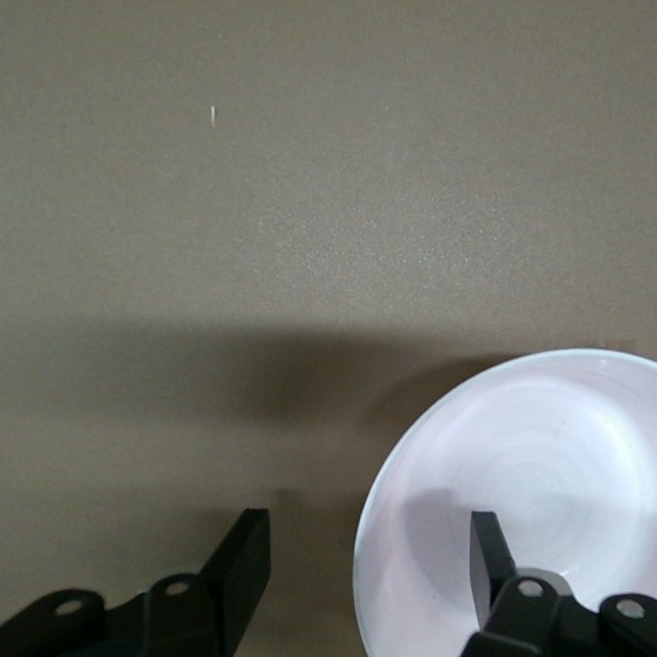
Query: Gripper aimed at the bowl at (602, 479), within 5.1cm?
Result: No.
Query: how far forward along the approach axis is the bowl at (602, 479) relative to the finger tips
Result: 2.4cm.
